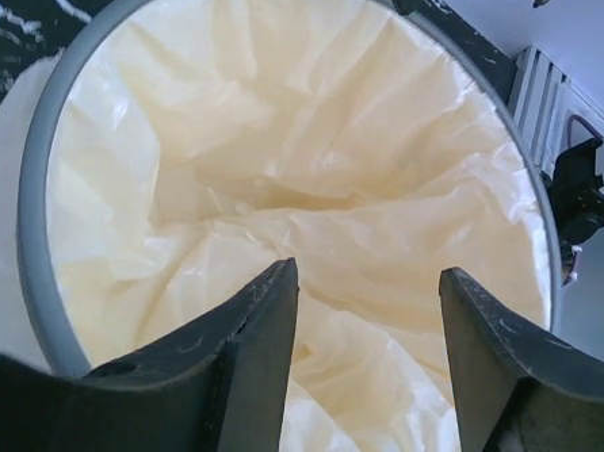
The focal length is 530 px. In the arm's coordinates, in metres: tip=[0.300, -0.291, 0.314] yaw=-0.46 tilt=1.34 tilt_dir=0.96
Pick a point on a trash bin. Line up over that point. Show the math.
Trash bin: at (248, 115)
Where the gripper would land: (152, 378)
Error right in the picture ≈ 0.001 m
Error up in the picture ≈ 0.141 m
Picture right, in the arm's axes = (cos(yaw), sin(yaw)) = (cos(-0.46), sin(-0.46)) = (0.896, -0.444)
Picture up, in the arm's axes = (-sin(yaw), cos(yaw)) = (0.444, 0.896)
Move = error right × picture right + error up × picture up = 0.001 × (0.896, -0.444) + 0.141 × (0.444, 0.896) = (0.063, 0.126) m
New position = tip + move = (0.300, -0.291) + (0.063, 0.126) = (0.363, -0.165) m
Length of the move = √(0.063² + 0.126²) = 0.141 m
Lined up before moving (within 0.02 m)? 0.141 ≥ 0.02, so no
